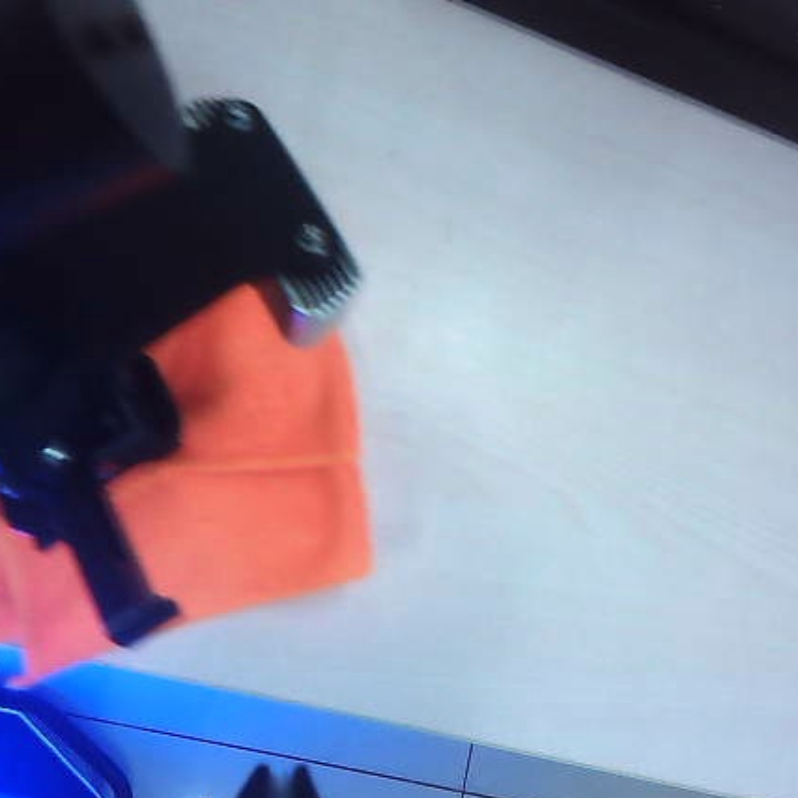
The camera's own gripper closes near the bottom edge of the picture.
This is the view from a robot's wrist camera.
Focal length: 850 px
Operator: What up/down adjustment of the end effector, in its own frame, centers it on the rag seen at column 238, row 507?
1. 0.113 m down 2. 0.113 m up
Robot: 1
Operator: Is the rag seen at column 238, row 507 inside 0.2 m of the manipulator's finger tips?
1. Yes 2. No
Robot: 2
